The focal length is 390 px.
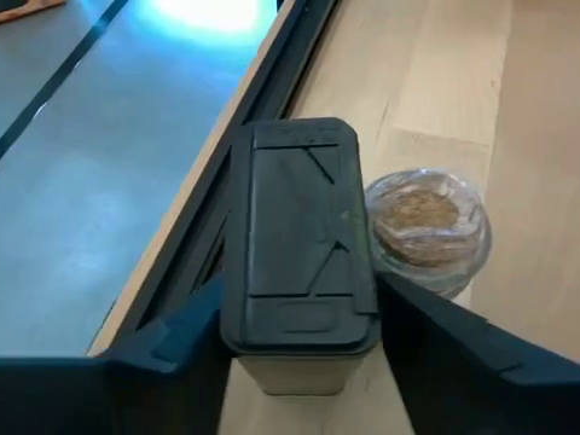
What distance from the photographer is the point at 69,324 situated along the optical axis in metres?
1.022

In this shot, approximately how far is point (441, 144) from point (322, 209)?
0.131 metres

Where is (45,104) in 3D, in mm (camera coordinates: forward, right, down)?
(1435, -943, -435)

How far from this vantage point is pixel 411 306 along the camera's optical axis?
0.084 metres

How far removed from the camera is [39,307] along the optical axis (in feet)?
3.434

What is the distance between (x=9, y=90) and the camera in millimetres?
1465

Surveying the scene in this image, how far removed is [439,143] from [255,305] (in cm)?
15.1

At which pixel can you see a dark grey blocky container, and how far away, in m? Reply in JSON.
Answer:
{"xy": [300, 236], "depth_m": 0.083}

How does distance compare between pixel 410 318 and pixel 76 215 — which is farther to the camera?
pixel 76 215

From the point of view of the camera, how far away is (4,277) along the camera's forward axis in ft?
3.596

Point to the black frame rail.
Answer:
(221, 207)

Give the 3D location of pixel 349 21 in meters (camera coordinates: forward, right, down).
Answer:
(0.244, 0.036, -0.121)

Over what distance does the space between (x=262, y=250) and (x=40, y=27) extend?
6.892 ft

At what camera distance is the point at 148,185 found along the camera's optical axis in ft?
4.063

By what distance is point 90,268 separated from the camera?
1101mm

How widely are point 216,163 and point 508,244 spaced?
12.8 centimetres

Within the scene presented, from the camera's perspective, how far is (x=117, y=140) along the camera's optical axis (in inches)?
52.48

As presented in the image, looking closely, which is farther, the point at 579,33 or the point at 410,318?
the point at 579,33
